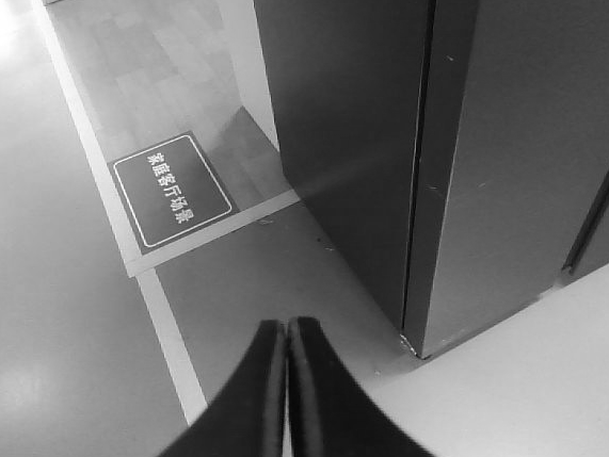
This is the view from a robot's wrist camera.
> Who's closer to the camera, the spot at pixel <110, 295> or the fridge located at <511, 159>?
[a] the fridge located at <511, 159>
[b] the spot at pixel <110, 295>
a
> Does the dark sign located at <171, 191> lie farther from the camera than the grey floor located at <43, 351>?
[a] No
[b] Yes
b
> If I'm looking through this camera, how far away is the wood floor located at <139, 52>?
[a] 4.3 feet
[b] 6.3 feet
b
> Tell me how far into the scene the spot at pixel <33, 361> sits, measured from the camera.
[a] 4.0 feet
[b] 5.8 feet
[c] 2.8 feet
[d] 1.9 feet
a
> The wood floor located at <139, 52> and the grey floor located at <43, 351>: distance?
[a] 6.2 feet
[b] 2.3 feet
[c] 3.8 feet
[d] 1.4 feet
c
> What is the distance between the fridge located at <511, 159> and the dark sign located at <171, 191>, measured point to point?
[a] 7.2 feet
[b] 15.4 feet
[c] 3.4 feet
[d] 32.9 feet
c
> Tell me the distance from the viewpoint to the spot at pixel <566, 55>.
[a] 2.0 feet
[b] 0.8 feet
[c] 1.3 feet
a
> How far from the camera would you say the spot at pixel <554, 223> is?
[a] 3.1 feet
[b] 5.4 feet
a
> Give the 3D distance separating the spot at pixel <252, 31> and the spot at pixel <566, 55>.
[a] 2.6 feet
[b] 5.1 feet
a
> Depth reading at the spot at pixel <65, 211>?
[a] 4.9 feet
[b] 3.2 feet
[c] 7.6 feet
a
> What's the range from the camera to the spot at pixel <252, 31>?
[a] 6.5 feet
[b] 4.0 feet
b
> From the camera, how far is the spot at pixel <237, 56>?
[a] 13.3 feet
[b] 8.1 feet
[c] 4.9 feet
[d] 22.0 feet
c
